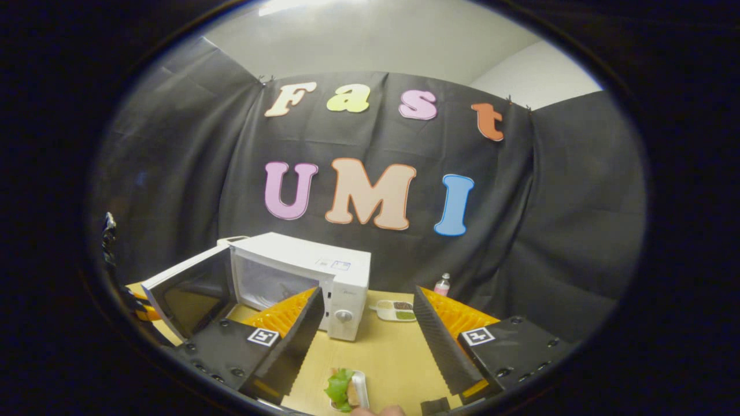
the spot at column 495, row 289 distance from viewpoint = 0.752m
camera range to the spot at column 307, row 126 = 0.801m
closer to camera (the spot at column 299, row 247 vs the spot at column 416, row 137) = The spot at column 299, row 247
